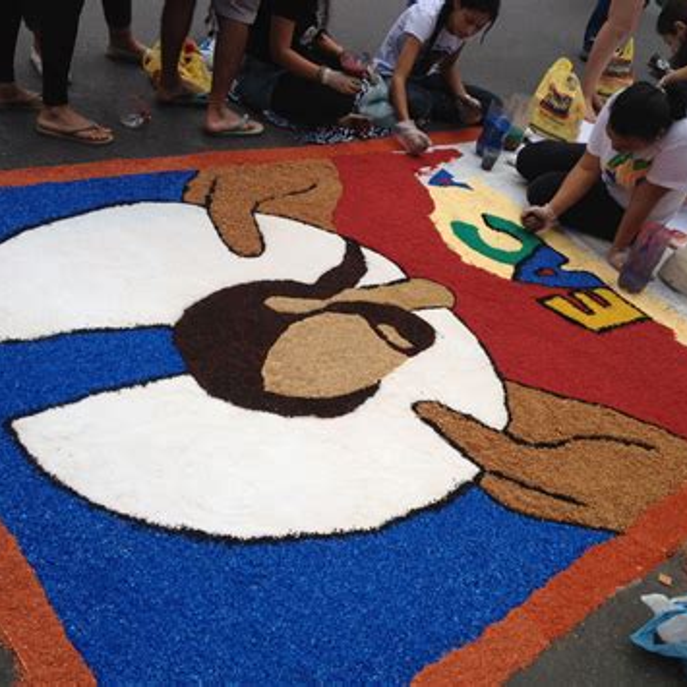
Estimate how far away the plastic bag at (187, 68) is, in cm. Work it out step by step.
Opposite edges: (143, 66), (210, 66)
Physical span ≈ 29.1 cm
Apparent span = 210 − 143 = 67 px
Focal length ≈ 760 px
Distance = focal length × physical span / apparent span = 760 × 29.1 / 67 = 330.1 cm
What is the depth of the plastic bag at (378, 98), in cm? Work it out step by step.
Opposite edges: (375, 74), (387, 129)
Physical span ≈ 24.5 cm
Apparent span = √((387 − 375)² + (129 − 74)²) = 56 px
Distance = focal length × physical span / apparent span = 760 × 24.5 / 56 = 332.5 cm
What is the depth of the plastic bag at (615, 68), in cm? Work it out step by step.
Opposite edges: (632, 37), (599, 96)
Physical span ≈ 41.4 cm
Apparent span = √((632 − 599)² + (96 − 37)²) = 68 px
Distance = focal length × physical span / apparent span = 760 × 41.4 / 68 = 462.7 cm
